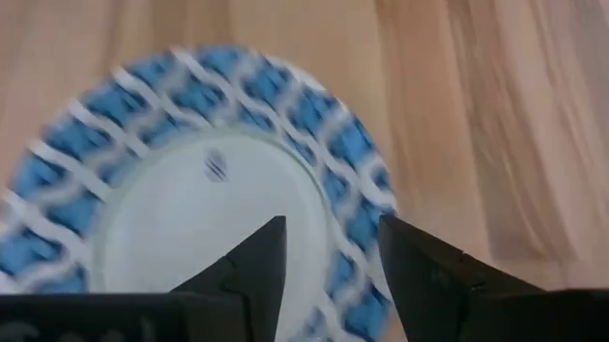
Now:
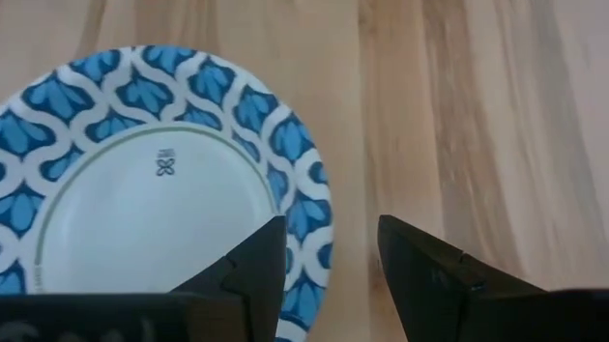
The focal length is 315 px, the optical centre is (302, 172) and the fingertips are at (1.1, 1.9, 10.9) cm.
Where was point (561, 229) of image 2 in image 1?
out of view
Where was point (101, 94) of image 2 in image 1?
[156, 97]
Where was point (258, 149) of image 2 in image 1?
[313, 151]
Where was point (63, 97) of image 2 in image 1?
[121, 102]
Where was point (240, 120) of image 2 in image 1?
[295, 123]
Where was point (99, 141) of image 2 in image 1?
[153, 145]
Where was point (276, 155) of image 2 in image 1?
[334, 157]
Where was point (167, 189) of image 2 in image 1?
[219, 193]
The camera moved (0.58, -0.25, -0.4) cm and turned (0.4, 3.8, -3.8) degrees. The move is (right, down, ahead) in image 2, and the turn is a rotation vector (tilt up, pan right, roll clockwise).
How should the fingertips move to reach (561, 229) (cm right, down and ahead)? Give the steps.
Same point in image 1: out of view, so can't triangulate
Depth ≈ 17.2 cm
Right of the camera ≈ 14.3 cm
Down from the camera ≈ 3.1 cm
Offset = (right, down, depth) − fingertips = (14.3, 3.1, 17.2) − (1.1, 1.9, 10.9) = (13.2, 1.2, 6.3) cm
Would closing now pinch that exact spot? no
